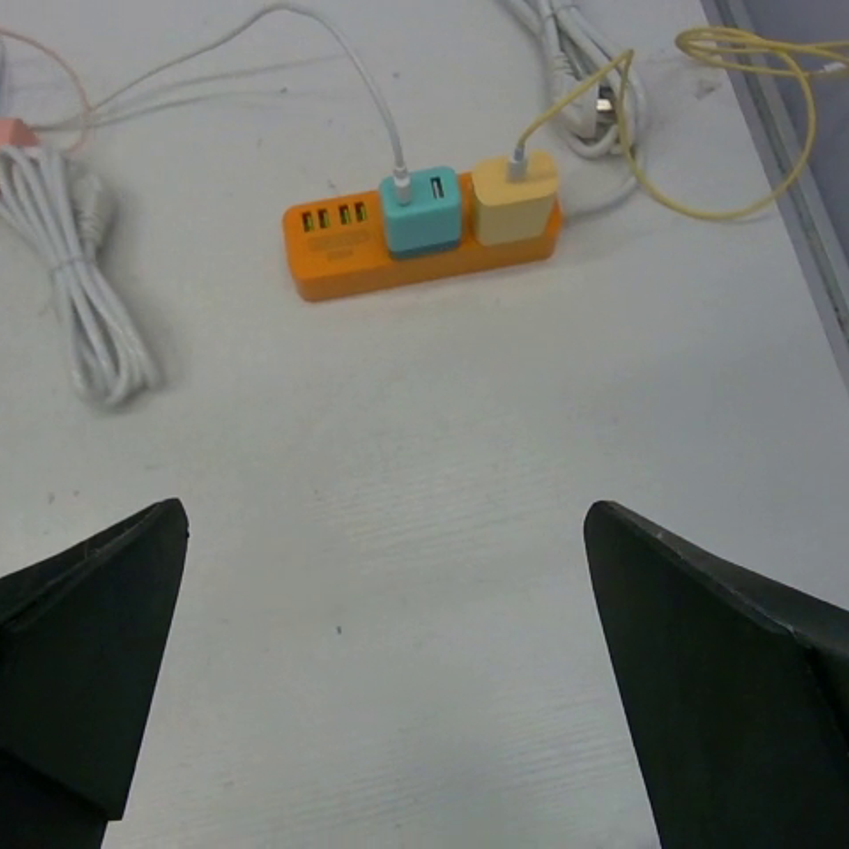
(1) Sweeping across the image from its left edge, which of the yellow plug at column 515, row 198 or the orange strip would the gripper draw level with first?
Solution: the orange strip
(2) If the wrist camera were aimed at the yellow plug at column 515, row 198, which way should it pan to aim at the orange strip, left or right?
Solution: left
